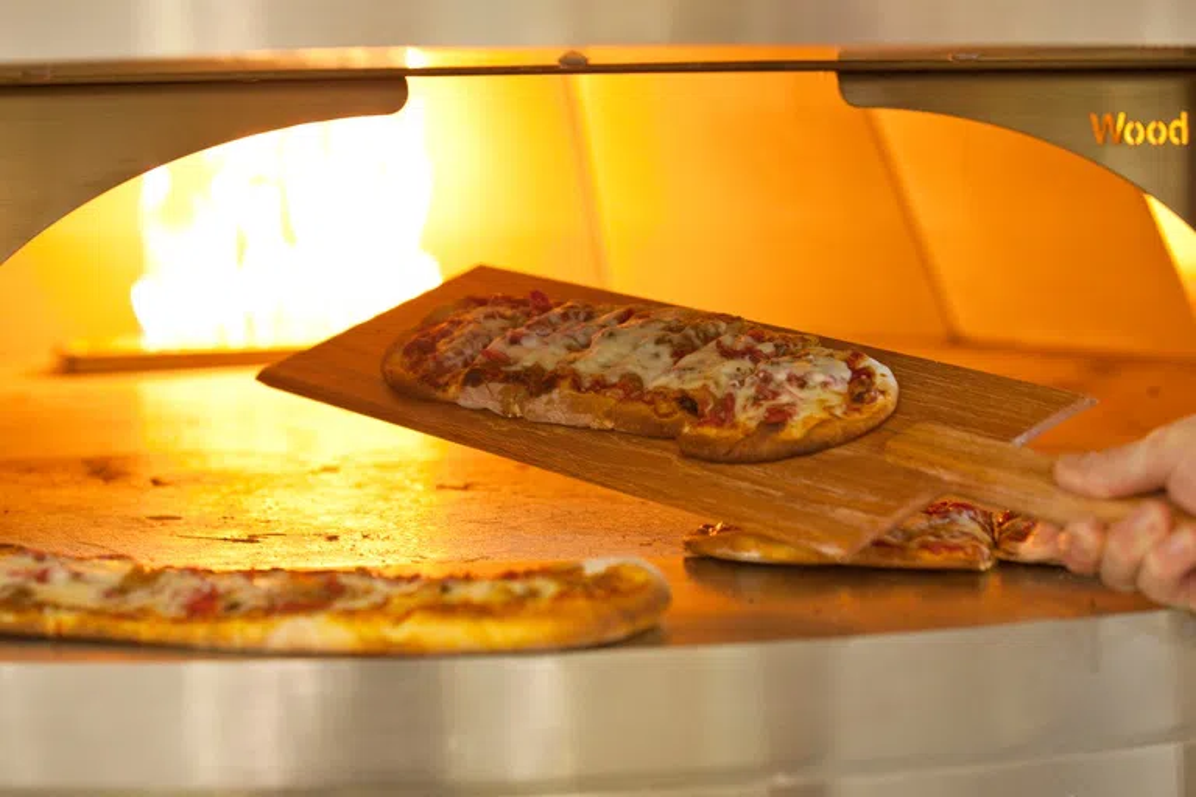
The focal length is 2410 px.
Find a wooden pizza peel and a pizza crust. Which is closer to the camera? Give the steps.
Wooden pizza peel: at (745, 497), depth ≈ 118.0 cm
Pizza crust: at (659, 382), depth ≈ 130.4 cm
Compare the depths: 118.0 < 130.4
Closer: wooden pizza peel
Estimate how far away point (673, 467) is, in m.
1.236
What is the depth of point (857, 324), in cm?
193.0
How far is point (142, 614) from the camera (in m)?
1.054
